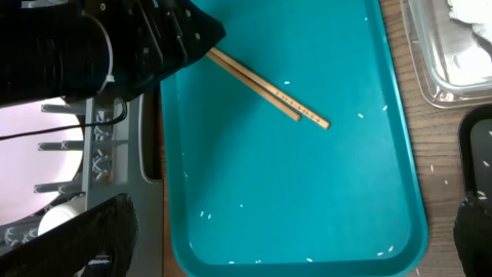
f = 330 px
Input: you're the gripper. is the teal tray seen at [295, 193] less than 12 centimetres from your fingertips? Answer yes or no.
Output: no
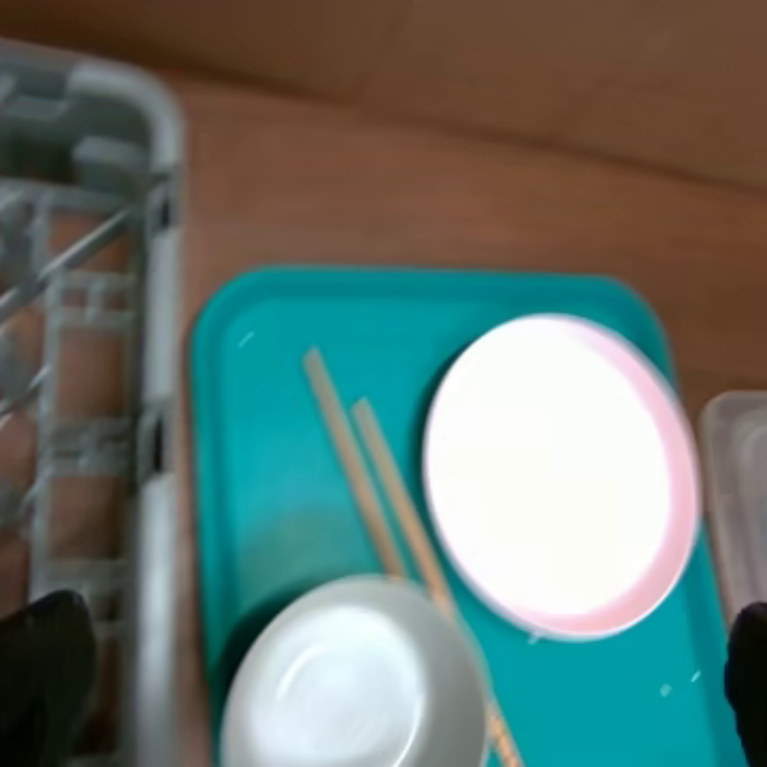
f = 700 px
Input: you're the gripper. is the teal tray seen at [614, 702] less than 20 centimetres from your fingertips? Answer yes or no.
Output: no
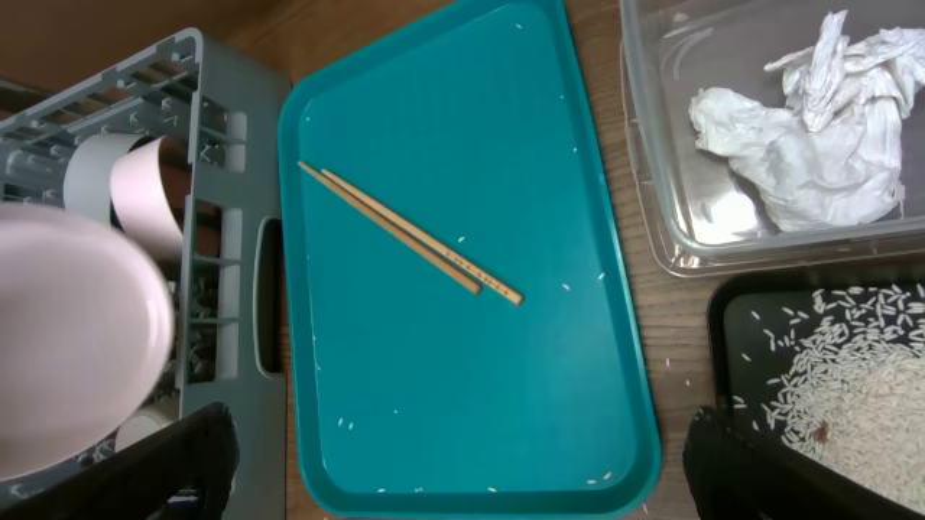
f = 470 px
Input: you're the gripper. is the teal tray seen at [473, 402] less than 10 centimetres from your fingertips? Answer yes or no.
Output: no
